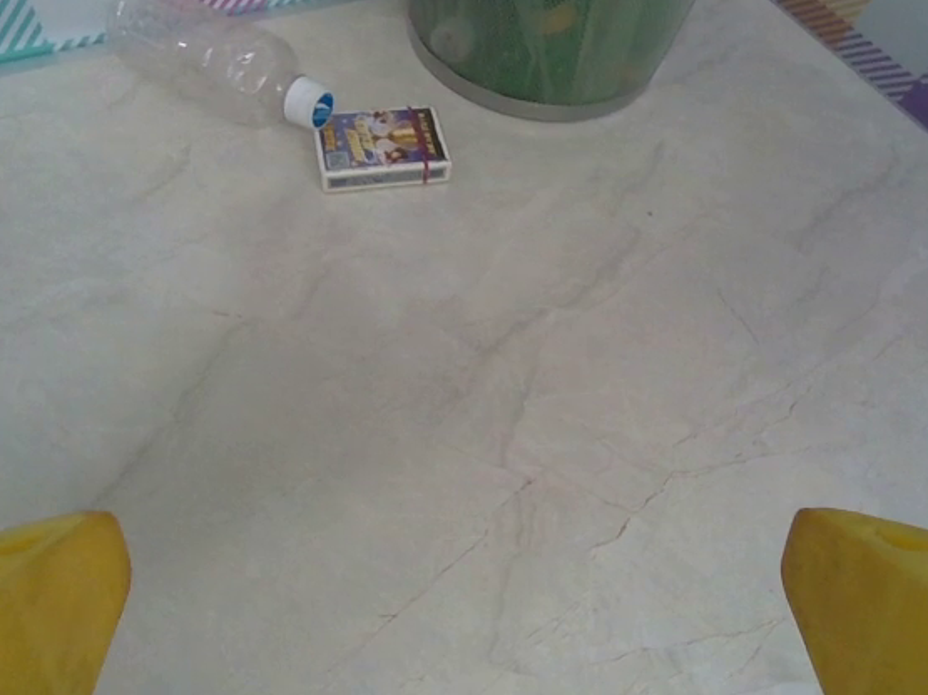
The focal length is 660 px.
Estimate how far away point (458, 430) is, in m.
0.363
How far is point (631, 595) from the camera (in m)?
0.326
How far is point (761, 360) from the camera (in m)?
0.413
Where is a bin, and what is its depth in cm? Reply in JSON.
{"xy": [574, 15], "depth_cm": 42.5}
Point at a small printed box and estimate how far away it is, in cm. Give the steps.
Position in the image: (382, 146)
Endpoints: (318, 154), (444, 141)
Size in pixels = √((444 - 318)² + (154 - 141)²) = 127 px
Actual size ≈ 8.7 cm
Depth = focal length · actual size / size in pixels = 660 · 8.7 / 127 = 45.2 cm
